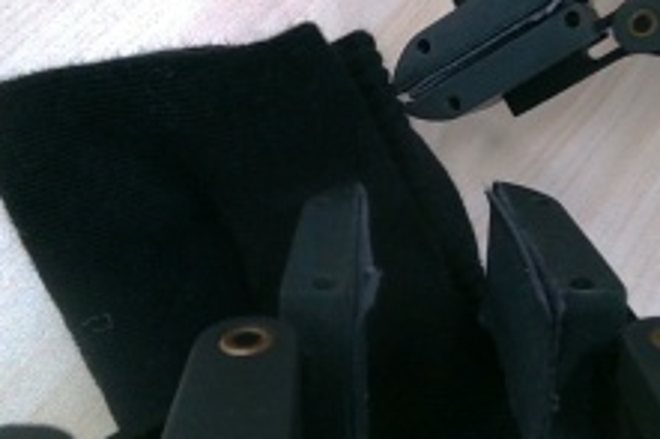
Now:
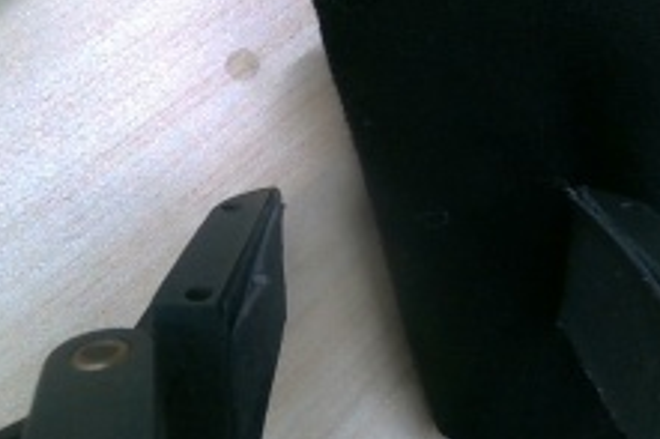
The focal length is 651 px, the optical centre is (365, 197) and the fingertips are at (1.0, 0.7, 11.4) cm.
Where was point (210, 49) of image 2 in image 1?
out of view
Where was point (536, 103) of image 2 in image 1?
[173, 196]
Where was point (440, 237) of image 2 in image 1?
[111, 340]
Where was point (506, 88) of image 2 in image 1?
[136, 187]
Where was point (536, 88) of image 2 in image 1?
[166, 183]
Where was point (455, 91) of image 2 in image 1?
[89, 196]
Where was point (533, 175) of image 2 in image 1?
[193, 260]
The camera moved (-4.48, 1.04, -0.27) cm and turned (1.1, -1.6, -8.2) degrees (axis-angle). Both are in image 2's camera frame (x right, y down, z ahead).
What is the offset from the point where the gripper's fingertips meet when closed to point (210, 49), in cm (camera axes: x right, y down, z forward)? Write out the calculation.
Same point in image 1: out of view, so can't triangulate
Depth ≈ 12.3 cm
Right of the camera = (x − centre x) × depth / focal length = (210 − 365) × 12.3 / 651 = -2.9 cm
Down from the camera = (y − centre y) × depth / focal length = (49 − 197) × 12.3 / 651 = -2.8 cm
Offset = (right, down, depth) − fingertips = (-2.9, -2.8, 12.3) − (1.0, 0.7, 11.4) = (-3.9, -3.5, 0.9) cm
Is that point where the fingertips would close? no
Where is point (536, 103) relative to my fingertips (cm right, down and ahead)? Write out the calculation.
Same point in image 1: (173, 196)
Lens distortion: small
Without the rotation = (173, 196) rotated by (-1.1, 1.6, 8.2) degrees = (194, 183)
Parallax in x = 194 − 536 = -342 px
Pixels from centre = 194 − 365 = -171 px
Depth = (focal length × move right − pixels from centre × move ahead) / parallax = (651 × (-4.48) − (-171) × (-0.27)) / (-342) = (-2916.48 − 46.17) / (-342) = -2962.65 / (-342) = 8.7 cm
Right of the camera = (x − centre x) × depth / focal length = (536 − 365) × 8.7 / 651 = 2.3 cm
Down from the camera = (y − centre y) × depth / focal length = (103 − 197) × 8.7 / 651 = -1.3 cm
Offset = (right, down, depth) − fingertips = (2.3, -1.3, 8.7) − (1.0, 0.7, 11.4) = (1.3, -2.0, -2.7) cm
Is that point where the fingertips would close? no
